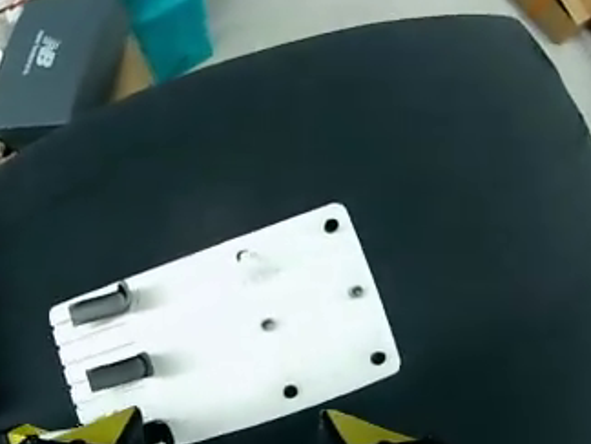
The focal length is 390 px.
distance camera the spot at pixel (x=8, y=349)
I need it in inches. 11.9
What is the depth value of the spot at pixel (x=199, y=366) (inches)? 12.0
Which one is deeper in the image, the spot at pixel (x=254, y=393) or the spot at pixel (x=161, y=185)? spot at pixel (x=161, y=185)
Is the spot at pixel (x=305, y=196) at a shallower depth than the spot at pixel (x=190, y=368)? No.
Tell me the distance from the viewpoint to the spot at pixel (x=535, y=103). I need it in inches. 16.0
how far the spot at pixel (x=254, y=393) from the spot at pixel (x=535, y=103)
I need it in inches. 18.4
